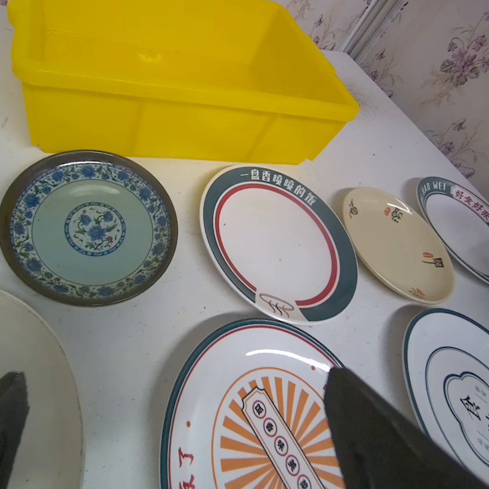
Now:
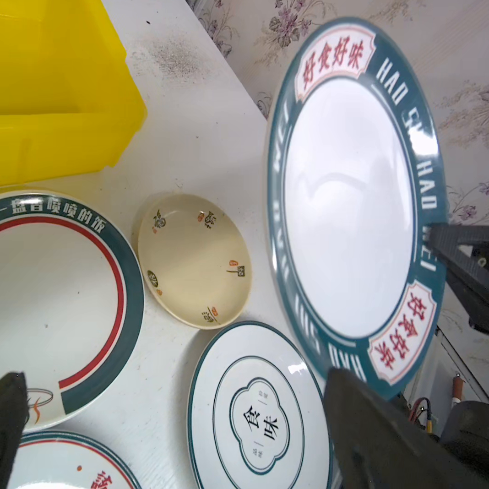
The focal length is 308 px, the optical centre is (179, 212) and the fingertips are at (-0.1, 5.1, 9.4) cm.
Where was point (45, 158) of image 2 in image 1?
[272, 141]
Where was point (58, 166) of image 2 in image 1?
[276, 152]
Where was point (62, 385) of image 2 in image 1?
[298, 304]
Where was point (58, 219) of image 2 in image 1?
[280, 190]
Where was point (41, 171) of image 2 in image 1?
[263, 155]
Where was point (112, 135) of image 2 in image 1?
[329, 125]
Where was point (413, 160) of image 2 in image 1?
out of view
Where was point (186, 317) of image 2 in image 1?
[397, 286]
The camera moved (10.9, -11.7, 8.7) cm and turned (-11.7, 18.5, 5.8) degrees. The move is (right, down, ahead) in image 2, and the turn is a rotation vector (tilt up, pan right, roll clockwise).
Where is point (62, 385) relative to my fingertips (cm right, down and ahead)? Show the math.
Same point in image 1: (298, 304)
Lens distortion: small
With the camera's turn undone = (298, 304) rotated by (11.7, -18.5, -5.8) degrees = (196, 228)
Parallax in y = 228 - 385 = -157 px
Pixels from centre = 228 - 212 = 16 px
Depth = (focal length · move down - pixels from centre · move ahead) / parallax = (308 · (-11.7) - 16 · 8.7) / (-157) = (-3603.6 - 139.2) / (-157) = -3742.8 / (-157) = 23.8 cm
Right of the camera ≈ -9.1 cm
Down from the camera ≈ 12.6 cm
From the fingertips = (right, down, depth) - fingertips = (-9.1, 12.6, 23.8) - (-0.1, 5.1, 9.4) = (-9.0, 7.5, 14.4) cm
Between the fingers? no
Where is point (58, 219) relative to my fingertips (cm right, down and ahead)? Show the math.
Same point in image 1: (280, 190)
Lens distortion: small
With the camera's turn undone = (280, 190) rotated by (11.7, -18.5, -5.8) degrees = (173, 122)
Parallax in x = 173 - 58 = 115 px
Pixels from centre = 173 - 179 = -6 px
Depth = (focal length · move right - pixels from centre · move ahead) / parallax = (308 · 10.9 - (-6) · 8.7) / 115 = (3357.2 - (-52.2)) / 115 = 3409.4 / 115 = 29.6 cm
Right of the camera = (x - centre x) · depth / focal length = (58 - 179) · 29.6 / 308 = -11.6 cm
Down from the camera = (y - centre y) · depth / focal length = (219 - 212) · 29.6 / 308 = 0.7 cm
From the fingertips = (right, down, depth) - fingertips = (-11.6, 0.7, 29.6) - (-0.1, 5.1, 9.4) = (-11.5, -4.4, 20.2) cm
Between the fingers? no
